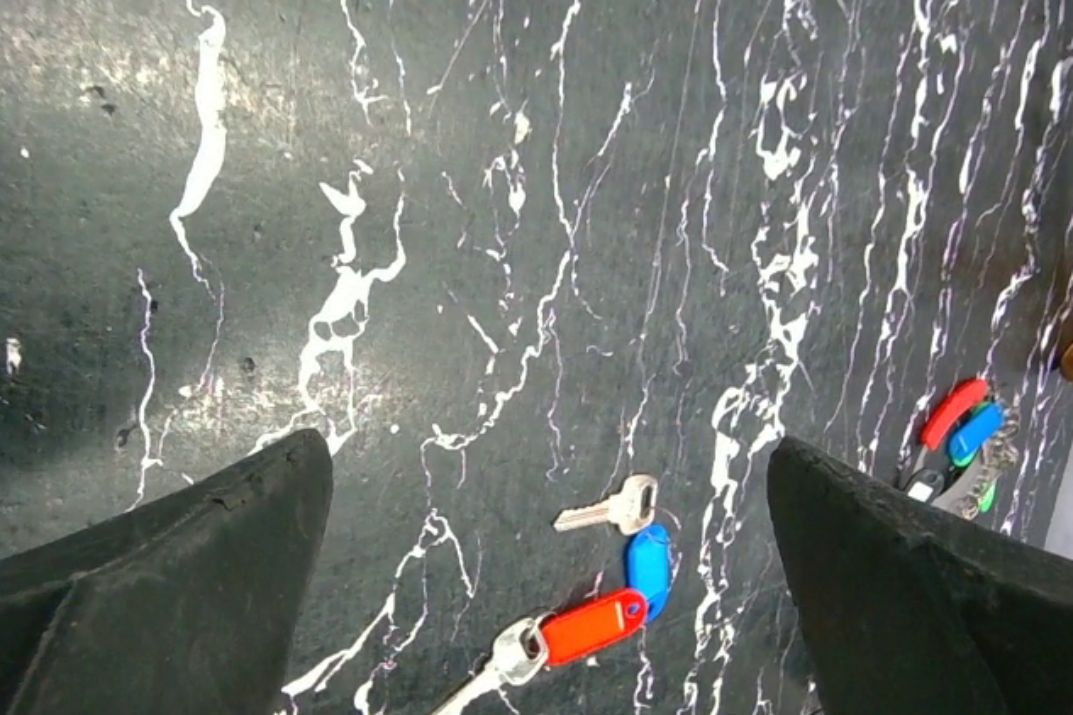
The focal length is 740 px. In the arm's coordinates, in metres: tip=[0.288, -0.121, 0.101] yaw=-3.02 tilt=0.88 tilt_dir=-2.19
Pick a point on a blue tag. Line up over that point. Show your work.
Blue tag: at (648, 551)
Going straight down, the gripper lands at: (362, 354)
Offset right in the image: about 0.118 m
Offset up in the image: about -0.106 m
Image right, in the arm's axes = (cos(yaw), sin(yaw)) = (cos(-3.02), sin(-3.02)) = (-0.993, -0.121)
Image up, in the arm's axes = (-sin(yaw), cos(yaw)) = (0.121, -0.993)
Move = offset right * image right + offset up * image up = 0.118 * (-0.993, -0.121) + (-0.106) * (0.121, -0.993) = (-0.130, 0.091) m
New position = tip + move = (0.288, -0.121) + (-0.130, 0.091) = (0.158, -0.030) m
Length of the move = sqrt((-0.130)^2 + 0.091^2) = 0.159 m
Lined up already (within 0.02 m)? 0.159 >= 0.02, so no
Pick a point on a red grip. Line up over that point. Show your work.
Red grip: at (973, 390)
Going straight down, the gripper lands at: (362, 354)
Offset right in the image: about 0.425 m
Offset up in the image: about -0.097 m
Image right, in the arm's axes = (cos(yaw), sin(yaw)) = (cos(-3.02), sin(-3.02)) = (-0.993, -0.121)
Image up, in the arm's axes = (-sin(yaw), cos(yaw)) = (0.121, -0.993)
Move = offset right * image right + offset up * image up = 0.425 * (-0.993, -0.121) + (-0.097) * (0.121, -0.993) = (-0.434, 0.045) m
New position = tip + move = (0.288, -0.121) + (-0.434, 0.045) = (-0.146, -0.076) m
Length of the move = sqrt((-0.434)^2 + 0.045^2) = 0.436 m
Lined up already (within 0.02 m)? 0.436 >= 0.02, so no
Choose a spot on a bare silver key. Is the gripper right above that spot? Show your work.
Bare silver key: at (628, 509)
Going straight down, the gripper lands at: (362, 354)
Offset right in the image: about 0.108 m
Offset up in the image: about -0.084 m
Image right, in the arm's axes = (cos(yaw), sin(yaw)) = (cos(-3.02), sin(-3.02)) = (-0.993, -0.121)
Image up, in the arm's axes = (-sin(yaw), cos(yaw)) = (0.121, -0.993)
Move = offset right * image right + offset up * image up = 0.108 * (-0.993, -0.121) + (-0.084) * (0.121, -0.993) = (-0.117, 0.070) m
New position = tip + move = (0.288, -0.121) + (-0.117, 0.070) = (0.171, -0.051) m
Length of the move = sqrt((-0.117)^2 + 0.070^2) = 0.136 m
Lined up (within 0.02 m)? 0.136 >= 0.02, so no
